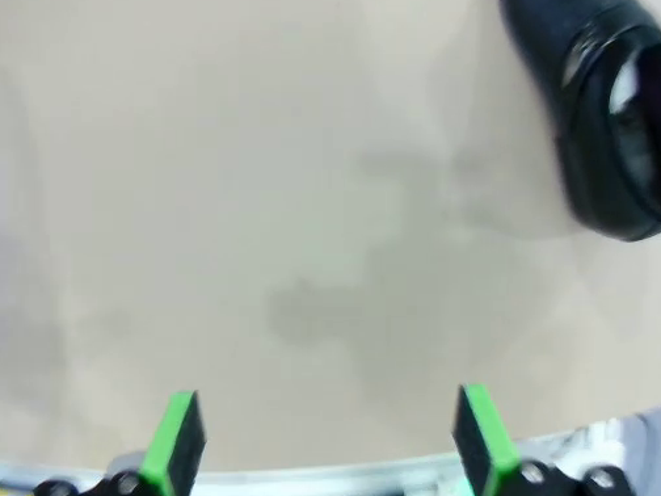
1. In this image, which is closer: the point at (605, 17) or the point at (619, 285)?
The point at (605, 17)
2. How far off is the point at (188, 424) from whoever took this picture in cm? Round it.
About 12 centimetres
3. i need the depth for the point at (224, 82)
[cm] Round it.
About 31 centimetres
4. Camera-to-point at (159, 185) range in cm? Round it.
About 31 centimetres
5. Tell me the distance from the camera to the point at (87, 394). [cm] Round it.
About 33 centimetres
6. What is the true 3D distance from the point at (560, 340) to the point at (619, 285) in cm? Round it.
About 7 centimetres
